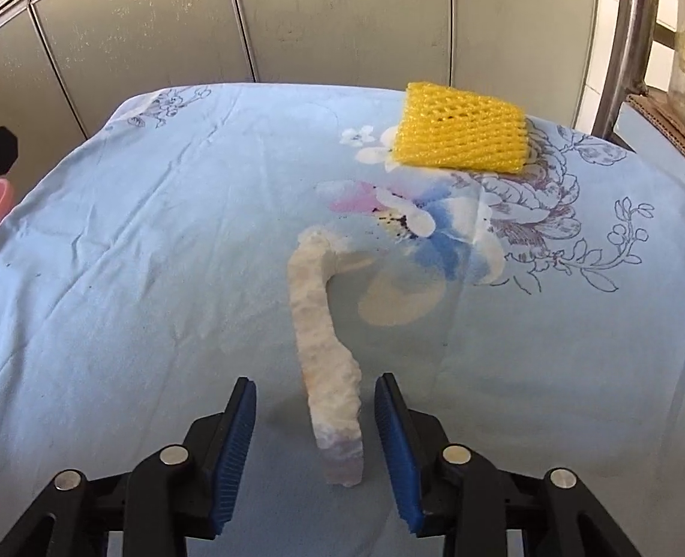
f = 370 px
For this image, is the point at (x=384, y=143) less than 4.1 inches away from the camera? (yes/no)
no
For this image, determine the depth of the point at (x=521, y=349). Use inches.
5.3
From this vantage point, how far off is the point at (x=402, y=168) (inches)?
8.2
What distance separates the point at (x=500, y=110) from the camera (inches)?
7.6
